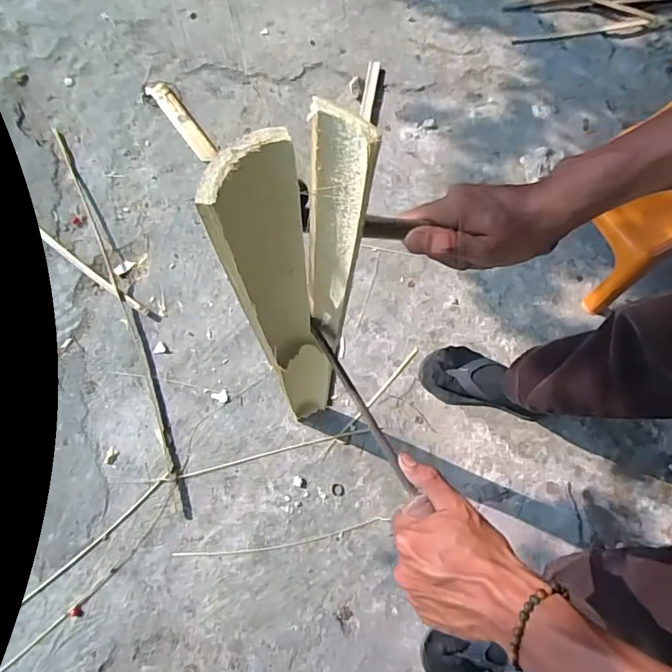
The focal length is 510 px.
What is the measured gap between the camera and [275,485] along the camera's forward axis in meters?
1.043

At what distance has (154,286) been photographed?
1.150 m

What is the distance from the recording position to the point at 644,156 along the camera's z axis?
354 millimetres

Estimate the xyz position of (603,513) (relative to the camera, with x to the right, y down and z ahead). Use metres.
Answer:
(0.565, 0.376, 1.070)

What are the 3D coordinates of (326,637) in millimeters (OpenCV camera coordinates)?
(-19, 573, 962)

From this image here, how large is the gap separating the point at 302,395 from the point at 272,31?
101.7cm

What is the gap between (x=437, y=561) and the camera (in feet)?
1.252

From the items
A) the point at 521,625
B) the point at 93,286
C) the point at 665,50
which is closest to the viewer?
the point at 521,625

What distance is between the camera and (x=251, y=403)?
1.089m

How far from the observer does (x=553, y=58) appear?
141.2cm

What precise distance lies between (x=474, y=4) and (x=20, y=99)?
1258 millimetres

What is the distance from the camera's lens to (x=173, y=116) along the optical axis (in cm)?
126.9

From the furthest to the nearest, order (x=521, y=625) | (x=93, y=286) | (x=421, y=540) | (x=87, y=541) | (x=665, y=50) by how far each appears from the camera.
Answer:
(x=665, y=50)
(x=93, y=286)
(x=87, y=541)
(x=421, y=540)
(x=521, y=625)

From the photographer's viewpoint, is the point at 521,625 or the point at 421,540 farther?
the point at 421,540

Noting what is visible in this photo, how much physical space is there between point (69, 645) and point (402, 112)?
1.403 m

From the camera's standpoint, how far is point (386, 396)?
1.102 meters

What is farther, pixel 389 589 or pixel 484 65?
pixel 484 65

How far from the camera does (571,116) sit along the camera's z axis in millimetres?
1362

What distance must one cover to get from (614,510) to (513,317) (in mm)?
464

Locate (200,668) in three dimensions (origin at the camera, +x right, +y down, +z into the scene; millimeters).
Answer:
(-254, 624, 949)

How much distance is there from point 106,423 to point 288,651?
57.8 centimetres

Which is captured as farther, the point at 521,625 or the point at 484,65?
the point at 484,65

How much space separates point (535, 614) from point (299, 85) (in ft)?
4.311
